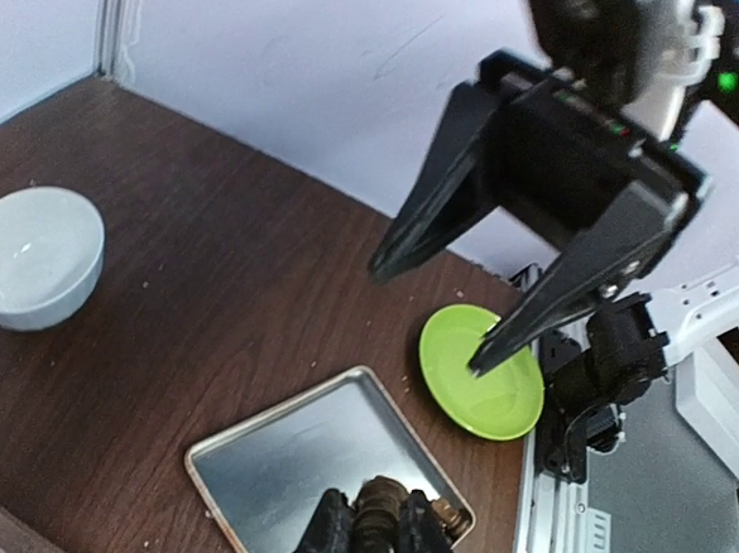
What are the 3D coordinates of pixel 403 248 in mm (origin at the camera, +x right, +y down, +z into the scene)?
(12, -10, 146)

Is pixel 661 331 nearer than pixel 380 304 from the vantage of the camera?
Yes

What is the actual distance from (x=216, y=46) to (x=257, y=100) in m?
0.10

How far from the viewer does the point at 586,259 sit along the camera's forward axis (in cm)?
11.8

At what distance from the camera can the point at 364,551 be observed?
67mm

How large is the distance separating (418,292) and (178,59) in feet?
1.55

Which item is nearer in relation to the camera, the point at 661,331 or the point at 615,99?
the point at 615,99

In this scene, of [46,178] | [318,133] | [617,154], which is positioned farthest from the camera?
[318,133]

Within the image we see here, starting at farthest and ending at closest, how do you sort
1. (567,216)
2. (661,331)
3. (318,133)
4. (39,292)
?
(318,133) > (661,331) > (39,292) > (567,216)

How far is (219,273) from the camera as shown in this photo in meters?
0.37

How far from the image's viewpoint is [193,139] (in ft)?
1.56

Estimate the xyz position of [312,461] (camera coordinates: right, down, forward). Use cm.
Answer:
(-4.3, 13.8, 29.6)

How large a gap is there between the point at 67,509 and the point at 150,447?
0.08 meters

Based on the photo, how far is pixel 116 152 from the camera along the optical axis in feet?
1.35

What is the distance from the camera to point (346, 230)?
1.561ft

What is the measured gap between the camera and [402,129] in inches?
20.19

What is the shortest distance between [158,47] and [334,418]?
56.7cm

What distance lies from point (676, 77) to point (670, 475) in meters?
0.56

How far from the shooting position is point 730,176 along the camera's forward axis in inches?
16.18

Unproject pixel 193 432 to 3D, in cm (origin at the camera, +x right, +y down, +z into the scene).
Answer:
(-12.7, 11.2, 27.5)

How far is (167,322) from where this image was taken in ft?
1.05

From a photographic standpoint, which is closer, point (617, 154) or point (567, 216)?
point (617, 154)

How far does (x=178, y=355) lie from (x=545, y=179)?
0.28m
